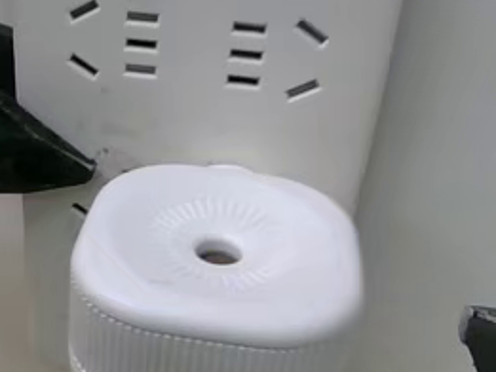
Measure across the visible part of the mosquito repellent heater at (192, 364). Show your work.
Real span ≈ 4.9 cm
Opposite edges: (71, 360), (342, 371)
Span in pixels = √((342 − 71)² + (371 − 360)²) = 271 px
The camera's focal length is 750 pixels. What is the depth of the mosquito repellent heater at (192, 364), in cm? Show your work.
Depth = focal length × real span ÷ span in pixels = 750 × 4.9 ÷ 271 = 13.6 cm
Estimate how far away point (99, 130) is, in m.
0.182
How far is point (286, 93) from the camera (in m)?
0.165
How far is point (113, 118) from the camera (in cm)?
17.9
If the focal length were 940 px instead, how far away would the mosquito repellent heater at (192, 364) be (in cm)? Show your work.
Depth = focal length × real span ÷ span in pixels = 940 × 4.9 ÷ 271 = 17.0 cm
